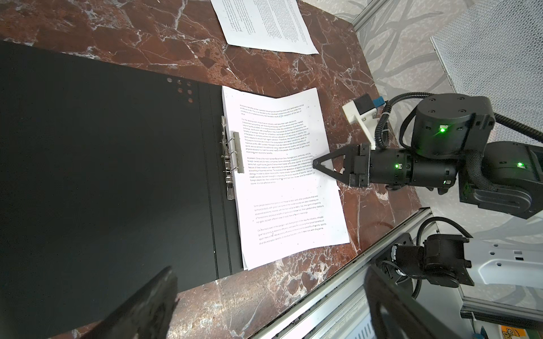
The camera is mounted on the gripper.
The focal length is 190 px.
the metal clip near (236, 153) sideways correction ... left: 2 inches
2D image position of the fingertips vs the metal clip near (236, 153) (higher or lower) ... lower
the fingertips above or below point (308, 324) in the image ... above
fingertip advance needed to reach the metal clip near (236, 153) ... 9 inches
